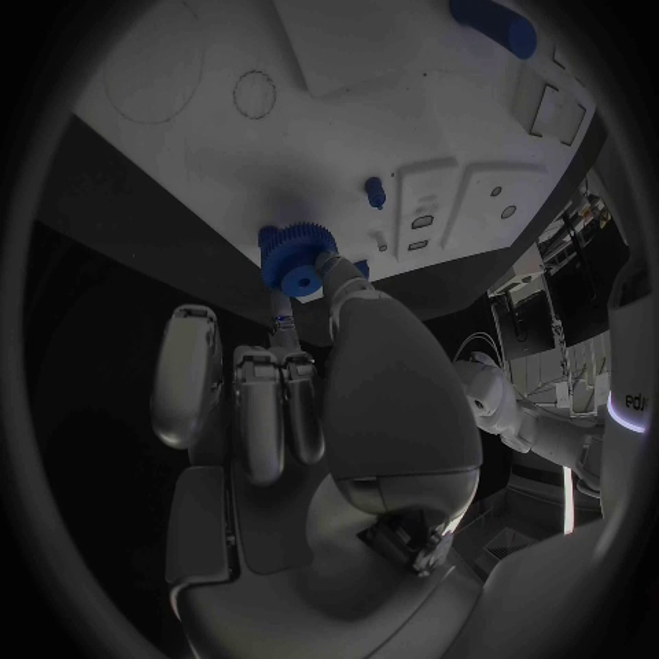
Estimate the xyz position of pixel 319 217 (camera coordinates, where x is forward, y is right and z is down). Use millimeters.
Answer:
(157, -6, -81)

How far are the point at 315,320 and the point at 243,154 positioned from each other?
34.0 cm

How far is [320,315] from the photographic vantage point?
39.3cm

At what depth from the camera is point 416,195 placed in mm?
134

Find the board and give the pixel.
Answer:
(343, 83)

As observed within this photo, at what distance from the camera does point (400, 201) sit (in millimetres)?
141

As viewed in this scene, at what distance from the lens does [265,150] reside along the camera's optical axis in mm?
94

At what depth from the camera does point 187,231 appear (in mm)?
133

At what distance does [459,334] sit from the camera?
3.665 ft

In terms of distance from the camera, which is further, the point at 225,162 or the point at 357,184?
the point at 357,184

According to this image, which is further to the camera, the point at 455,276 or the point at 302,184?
the point at 455,276

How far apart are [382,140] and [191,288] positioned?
261 mm

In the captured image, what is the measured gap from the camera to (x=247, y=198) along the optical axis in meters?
0.123

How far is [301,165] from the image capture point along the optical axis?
0.358 feet

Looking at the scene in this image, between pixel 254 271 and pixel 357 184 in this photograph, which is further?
pixel 254 271

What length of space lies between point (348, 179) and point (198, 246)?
152 mm

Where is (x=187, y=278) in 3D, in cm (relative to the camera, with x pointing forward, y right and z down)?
(19.3, -17.6, -5.2)

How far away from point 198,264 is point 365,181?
18.8 cm
